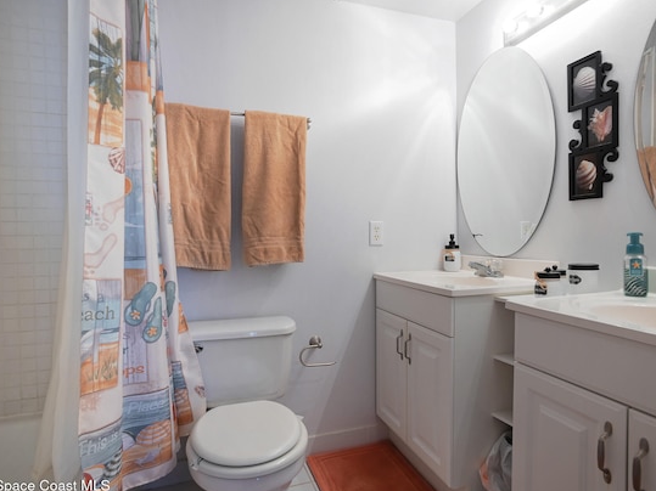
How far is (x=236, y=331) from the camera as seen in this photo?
145 centimetres

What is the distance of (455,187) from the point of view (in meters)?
2.02

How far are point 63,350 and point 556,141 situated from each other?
185 centimetres

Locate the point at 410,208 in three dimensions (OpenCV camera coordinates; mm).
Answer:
(446, -198, 1929)

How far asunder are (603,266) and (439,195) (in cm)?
87

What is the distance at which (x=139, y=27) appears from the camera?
114 cm

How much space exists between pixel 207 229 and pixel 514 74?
1.55 meters

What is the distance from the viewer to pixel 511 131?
1.68 meters

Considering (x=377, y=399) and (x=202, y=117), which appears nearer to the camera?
(x=202, y=117)

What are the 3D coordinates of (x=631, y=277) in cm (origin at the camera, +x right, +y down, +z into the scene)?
(96, 10, 113)

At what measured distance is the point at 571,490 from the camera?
0.90 meters

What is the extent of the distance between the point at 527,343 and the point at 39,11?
2.07m

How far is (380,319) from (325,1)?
1593mm

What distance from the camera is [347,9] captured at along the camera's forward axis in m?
1.82

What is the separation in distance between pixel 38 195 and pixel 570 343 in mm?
1839

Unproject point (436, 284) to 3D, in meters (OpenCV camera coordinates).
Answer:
(0.42, 0.15, 1.39)

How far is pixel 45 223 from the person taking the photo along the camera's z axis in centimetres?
140

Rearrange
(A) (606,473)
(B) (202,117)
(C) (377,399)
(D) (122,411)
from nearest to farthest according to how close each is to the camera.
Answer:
(A) (606,473) < (D) (122,411) < (B) (202,117) < (C) (377,399)

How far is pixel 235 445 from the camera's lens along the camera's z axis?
43.4 inches

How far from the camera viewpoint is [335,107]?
5.92 feet

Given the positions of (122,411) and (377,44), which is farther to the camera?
(377,44)

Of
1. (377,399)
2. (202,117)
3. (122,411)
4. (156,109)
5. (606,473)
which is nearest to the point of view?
(606,473)

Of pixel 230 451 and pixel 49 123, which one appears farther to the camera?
pixel 49 123
